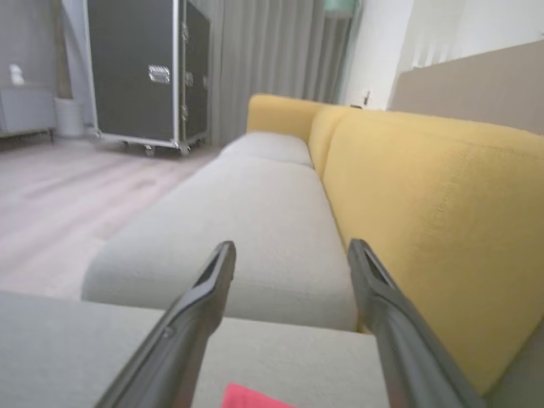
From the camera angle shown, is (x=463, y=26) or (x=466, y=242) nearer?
(x=466, y=242)

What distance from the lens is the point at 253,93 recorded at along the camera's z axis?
341.7cm

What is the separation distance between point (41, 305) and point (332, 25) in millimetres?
3616

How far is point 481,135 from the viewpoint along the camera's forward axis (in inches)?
16.93

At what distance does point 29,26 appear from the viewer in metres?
2.626

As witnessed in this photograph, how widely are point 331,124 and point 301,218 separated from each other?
3.011 feet

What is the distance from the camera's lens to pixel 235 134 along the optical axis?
11.726 ft

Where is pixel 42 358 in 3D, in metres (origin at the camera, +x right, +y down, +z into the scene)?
(-0.245, 0.165, 0.288)

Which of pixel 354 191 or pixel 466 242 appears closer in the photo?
pixel 466 242

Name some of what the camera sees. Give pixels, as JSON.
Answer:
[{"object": "garment", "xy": [253, 398]}]

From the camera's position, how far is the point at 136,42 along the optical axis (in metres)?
2.269

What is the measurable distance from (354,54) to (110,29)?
2.134m

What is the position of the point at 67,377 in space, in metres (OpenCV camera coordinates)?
(-0.207, 0.174, 0.271)

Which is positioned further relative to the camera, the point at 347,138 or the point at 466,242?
the point at 347,138

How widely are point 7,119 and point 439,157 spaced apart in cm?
288.5

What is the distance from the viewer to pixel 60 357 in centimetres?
29.3

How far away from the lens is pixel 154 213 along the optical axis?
71.8cm

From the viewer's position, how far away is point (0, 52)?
238.1cm
